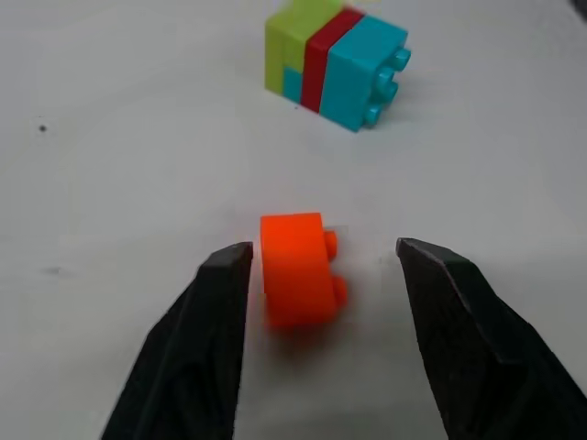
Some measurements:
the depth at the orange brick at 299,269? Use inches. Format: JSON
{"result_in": 4.1}
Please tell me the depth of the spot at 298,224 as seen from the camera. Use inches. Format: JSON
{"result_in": 4.3}
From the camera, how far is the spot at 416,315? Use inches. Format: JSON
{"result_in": 3.5}
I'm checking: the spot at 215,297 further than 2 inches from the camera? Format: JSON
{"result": true}
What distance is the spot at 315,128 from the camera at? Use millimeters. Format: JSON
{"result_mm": 159}
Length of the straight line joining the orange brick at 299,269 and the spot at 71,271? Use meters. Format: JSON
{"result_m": 0.076}
